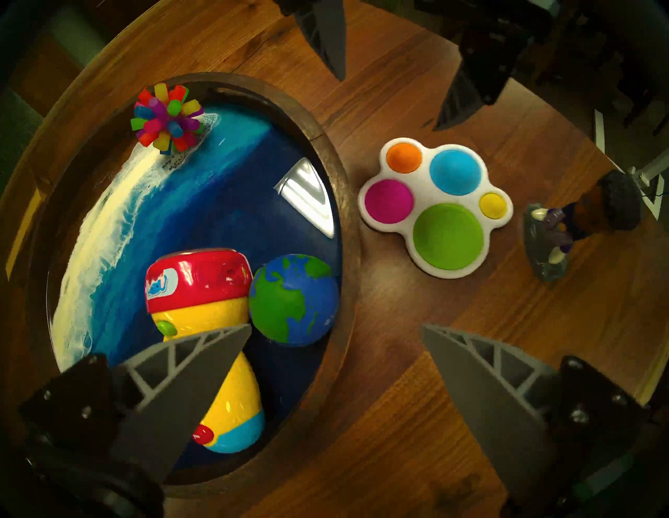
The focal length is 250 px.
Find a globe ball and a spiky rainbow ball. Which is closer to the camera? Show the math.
Globe ball: pixel (293, 304), depth ≈ 15.1 cm
Spiky rainbow ball: pixel (166, 117), depth ≈ 21.6 cm
Depths: 15.1 < 21.6
Closer: globe ball
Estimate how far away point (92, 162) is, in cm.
27.5
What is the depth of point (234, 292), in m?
0.166
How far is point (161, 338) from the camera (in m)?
0.225
